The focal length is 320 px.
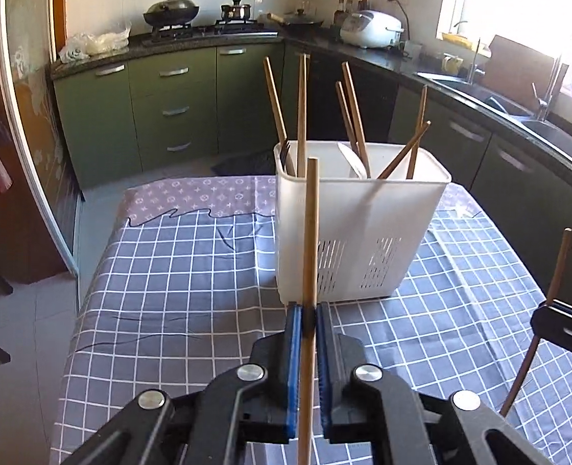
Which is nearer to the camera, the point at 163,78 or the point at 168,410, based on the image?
the point at 168,410

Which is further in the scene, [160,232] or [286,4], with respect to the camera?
[286,4]

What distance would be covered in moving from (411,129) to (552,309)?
3.326 ft

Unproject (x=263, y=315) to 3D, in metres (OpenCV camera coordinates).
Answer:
(-0.024, 0.085, 0.315)

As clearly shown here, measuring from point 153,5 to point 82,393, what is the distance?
1814 millimetres

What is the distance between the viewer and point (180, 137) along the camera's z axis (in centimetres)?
165.9

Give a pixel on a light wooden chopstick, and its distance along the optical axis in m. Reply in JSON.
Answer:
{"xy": [309, 238], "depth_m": 0.124}

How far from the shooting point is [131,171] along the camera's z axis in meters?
1.646

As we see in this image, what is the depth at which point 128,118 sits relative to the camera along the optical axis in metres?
1.429

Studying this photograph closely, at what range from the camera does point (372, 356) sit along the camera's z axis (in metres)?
0.282

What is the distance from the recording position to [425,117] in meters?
0.925

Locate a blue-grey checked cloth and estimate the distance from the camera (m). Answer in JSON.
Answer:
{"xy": [186, 269], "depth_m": 0.357}

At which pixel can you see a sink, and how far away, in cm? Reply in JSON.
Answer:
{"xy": [502, 105], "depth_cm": 91.8}

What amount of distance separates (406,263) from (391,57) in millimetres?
1313

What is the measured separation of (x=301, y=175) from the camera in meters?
0.258

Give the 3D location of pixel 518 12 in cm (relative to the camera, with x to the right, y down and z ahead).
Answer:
(104.6, -103.3, 87.2)

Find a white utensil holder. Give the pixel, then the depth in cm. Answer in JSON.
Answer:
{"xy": [359, 228], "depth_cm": 25.5}

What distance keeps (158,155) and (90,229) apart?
22.42 inches

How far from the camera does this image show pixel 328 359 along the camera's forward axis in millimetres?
86

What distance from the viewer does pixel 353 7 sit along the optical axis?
1.569 m

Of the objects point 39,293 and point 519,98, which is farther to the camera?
point 39,293
